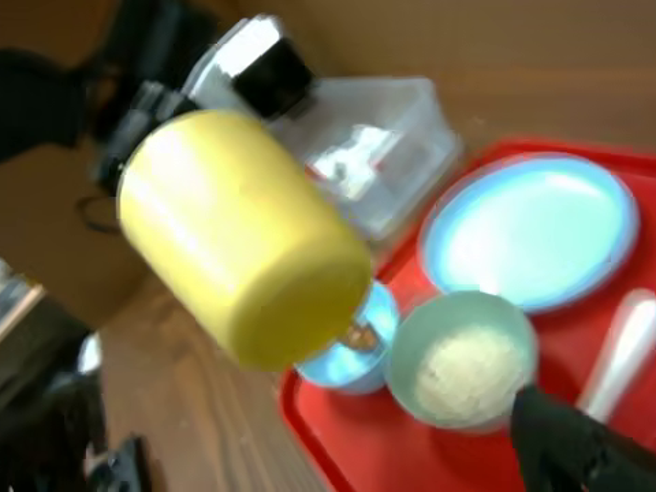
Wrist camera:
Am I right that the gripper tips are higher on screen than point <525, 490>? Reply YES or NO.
YES
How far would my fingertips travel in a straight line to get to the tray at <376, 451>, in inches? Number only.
13.2
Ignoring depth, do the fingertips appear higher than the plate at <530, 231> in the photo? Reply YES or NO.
NO
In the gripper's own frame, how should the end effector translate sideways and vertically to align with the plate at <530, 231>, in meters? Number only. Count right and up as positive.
[+0.222, -0.096]
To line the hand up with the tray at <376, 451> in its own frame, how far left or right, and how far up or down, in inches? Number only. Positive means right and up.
[+2.6, -10.1]
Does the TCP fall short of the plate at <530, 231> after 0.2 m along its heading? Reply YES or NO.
YES
